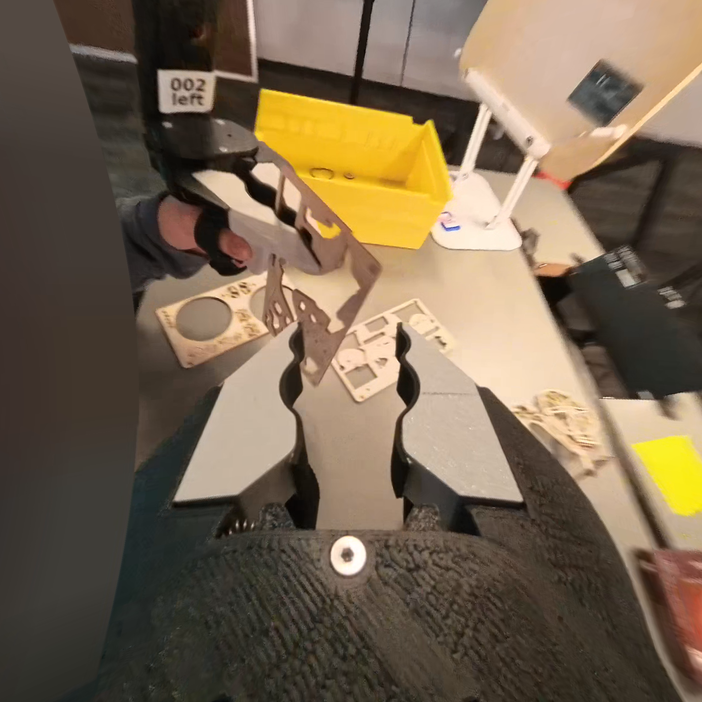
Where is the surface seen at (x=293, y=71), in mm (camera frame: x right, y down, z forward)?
(-429, -2068, 2178)

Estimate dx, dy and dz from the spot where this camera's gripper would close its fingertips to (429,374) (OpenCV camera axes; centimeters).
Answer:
(2.6, 2.1, -5.5)

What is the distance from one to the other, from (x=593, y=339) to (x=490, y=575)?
23.33 inches

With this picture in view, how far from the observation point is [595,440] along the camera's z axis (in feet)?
1.132

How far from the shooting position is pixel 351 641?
41 mm

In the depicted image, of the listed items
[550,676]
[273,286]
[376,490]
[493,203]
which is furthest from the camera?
[493,203]

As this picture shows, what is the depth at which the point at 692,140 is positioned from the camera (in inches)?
102.85

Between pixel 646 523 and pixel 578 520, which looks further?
pixel 646 523

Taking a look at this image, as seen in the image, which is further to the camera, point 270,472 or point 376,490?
point 376,490

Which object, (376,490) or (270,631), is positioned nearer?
(270,631)

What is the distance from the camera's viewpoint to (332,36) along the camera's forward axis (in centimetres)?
202.5

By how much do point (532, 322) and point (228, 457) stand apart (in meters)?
0.492

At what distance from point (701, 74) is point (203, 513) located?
402.5 cm

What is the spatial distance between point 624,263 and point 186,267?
643 mm

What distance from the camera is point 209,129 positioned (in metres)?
0.219

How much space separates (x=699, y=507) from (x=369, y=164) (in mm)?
677

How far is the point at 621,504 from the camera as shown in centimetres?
33.2

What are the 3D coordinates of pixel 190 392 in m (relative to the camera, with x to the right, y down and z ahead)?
(-0.175, 0.045, 0.321)

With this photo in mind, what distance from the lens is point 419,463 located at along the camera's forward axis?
0.070 m

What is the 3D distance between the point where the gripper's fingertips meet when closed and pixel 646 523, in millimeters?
432

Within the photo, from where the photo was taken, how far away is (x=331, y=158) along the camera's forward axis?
536 millimetres

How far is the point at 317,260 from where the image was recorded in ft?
0.628

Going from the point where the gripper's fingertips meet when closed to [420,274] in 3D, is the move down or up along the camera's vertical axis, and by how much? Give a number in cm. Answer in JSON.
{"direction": "up", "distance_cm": 10.8}

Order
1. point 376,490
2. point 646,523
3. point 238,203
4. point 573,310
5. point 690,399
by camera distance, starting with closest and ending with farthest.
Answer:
point 238,203 < point 376,490 < point 646,523 < point 690,399 < point 573,310

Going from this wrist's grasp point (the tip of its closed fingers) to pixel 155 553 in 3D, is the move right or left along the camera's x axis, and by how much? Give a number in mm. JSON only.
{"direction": "left", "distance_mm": 35}

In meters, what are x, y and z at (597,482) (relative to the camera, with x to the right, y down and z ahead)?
(0.286, 0.152, 0.341)

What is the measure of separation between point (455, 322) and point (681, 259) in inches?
97.08
